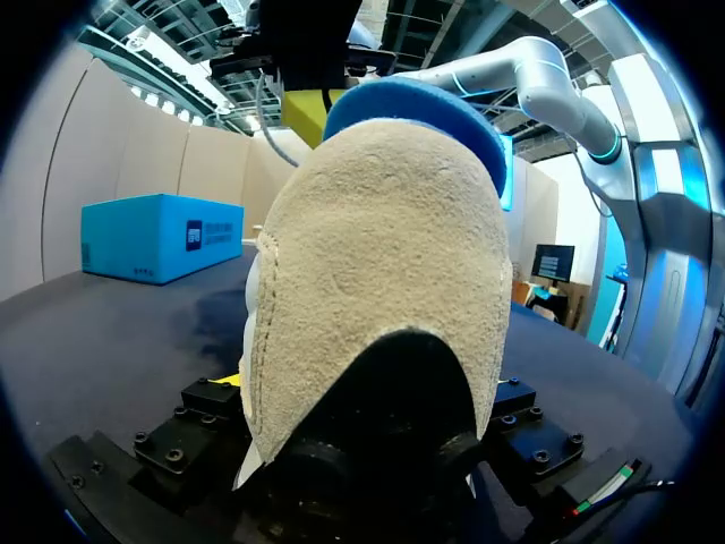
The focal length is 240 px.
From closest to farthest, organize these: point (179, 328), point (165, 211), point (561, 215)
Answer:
point (179, 328), point (165, 211), point (561, 215)

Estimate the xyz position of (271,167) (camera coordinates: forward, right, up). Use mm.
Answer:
(2247, -955, 1179)

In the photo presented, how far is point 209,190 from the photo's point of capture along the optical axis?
6.633ft

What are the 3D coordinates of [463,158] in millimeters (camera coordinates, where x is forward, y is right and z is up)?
(62, 31, 36)

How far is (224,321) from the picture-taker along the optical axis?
21.4 centimetres

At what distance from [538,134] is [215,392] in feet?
18.07

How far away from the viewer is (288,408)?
0.05 meters

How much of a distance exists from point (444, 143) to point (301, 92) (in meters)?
0.09

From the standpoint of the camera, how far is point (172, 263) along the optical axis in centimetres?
30.2

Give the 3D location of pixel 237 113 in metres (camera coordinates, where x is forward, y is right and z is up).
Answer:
(4.176, -2.947, 3.909)

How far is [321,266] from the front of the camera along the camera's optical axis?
0.06 meters

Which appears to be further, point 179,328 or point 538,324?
point 538,324

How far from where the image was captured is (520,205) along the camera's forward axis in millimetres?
1988

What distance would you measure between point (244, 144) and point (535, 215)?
10.932 ft

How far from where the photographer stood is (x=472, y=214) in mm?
61

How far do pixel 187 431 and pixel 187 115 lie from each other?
6.43m

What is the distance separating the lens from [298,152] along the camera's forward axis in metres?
2.20

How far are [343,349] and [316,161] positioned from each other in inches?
2.02

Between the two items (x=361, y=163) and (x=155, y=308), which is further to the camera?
(x=155, y=308)

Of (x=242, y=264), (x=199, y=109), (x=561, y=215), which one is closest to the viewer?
(x=242, y=264)

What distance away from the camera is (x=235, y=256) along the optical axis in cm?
57.5

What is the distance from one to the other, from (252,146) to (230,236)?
7.750ft

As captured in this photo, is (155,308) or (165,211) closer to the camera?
(155,308)
